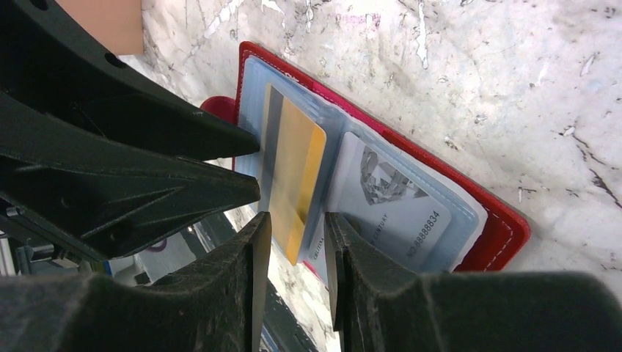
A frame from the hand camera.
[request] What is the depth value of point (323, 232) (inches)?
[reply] Roughly 6.3 inches.
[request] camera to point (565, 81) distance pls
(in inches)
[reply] Approximately 3.1 inches.
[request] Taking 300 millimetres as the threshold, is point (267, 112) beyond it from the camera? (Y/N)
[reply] N.
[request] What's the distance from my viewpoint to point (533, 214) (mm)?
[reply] About 92 millimetres from the camera.
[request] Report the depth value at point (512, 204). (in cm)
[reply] Around 9.6 centimetres.
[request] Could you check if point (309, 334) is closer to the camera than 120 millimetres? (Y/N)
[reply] N.
